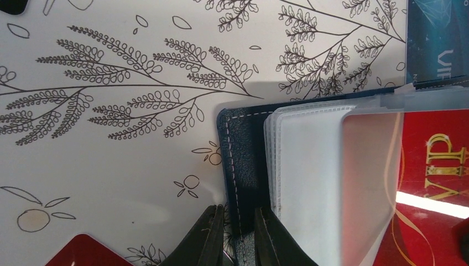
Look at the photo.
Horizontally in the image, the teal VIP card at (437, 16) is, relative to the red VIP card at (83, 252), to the right.
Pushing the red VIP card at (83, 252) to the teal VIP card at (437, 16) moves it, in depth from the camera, farther
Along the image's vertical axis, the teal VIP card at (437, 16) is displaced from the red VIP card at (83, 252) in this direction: up.
